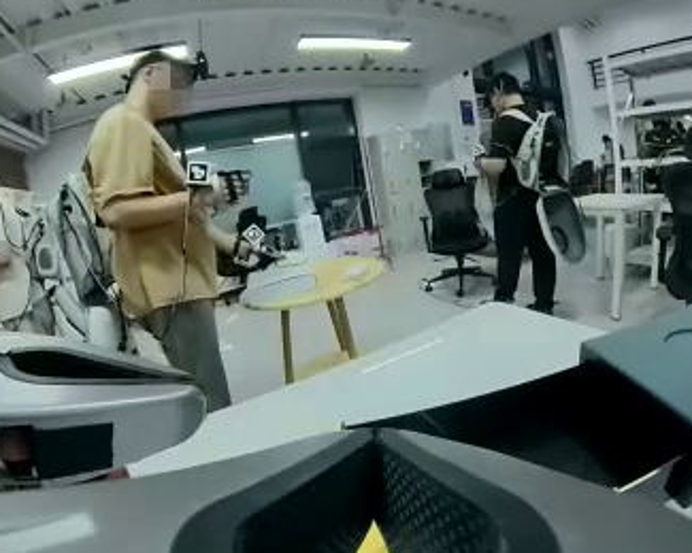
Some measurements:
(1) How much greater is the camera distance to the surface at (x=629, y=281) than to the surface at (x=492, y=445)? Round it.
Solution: 1.8 meters
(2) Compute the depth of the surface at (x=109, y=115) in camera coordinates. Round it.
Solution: 0.8 meters
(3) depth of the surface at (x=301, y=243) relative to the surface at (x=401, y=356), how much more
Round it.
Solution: 3.9 meters
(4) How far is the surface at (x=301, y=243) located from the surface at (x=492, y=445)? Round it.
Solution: 4.2 meters
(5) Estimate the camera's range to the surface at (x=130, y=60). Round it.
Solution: 2.1 meters
